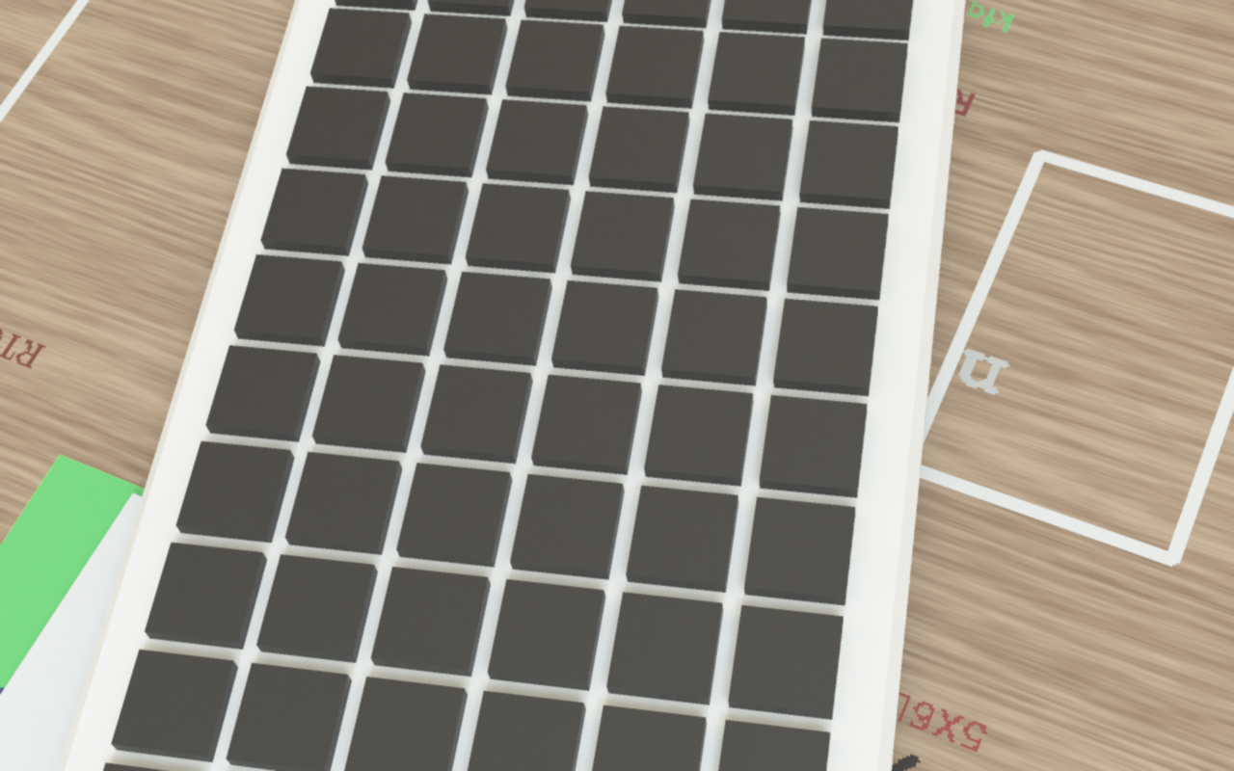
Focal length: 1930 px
Input: Distance of the spot at [995, 462] from the lens?
Output: 33.3 cm, roughly.
Input: Which object has the greater depth, the spot at [851, 34] or the spot at [215, 627]?
Output: Probably the spot at [851, 34].
Input: What's the range from the camera to the spot at [750, 14]?
Output: Maybe 36.2 cm.
